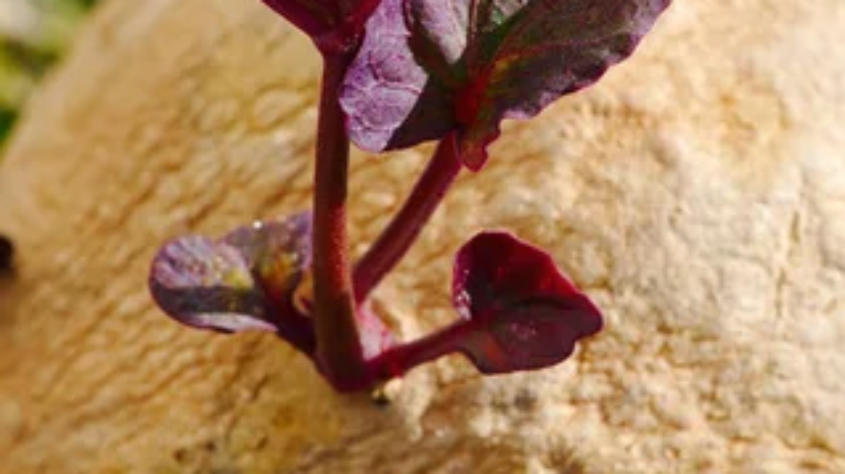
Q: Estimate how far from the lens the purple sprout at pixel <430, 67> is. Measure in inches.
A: 5.6 in
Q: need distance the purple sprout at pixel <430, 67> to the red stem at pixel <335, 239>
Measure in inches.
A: 0.5 in
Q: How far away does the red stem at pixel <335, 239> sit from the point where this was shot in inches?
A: 5.9 in
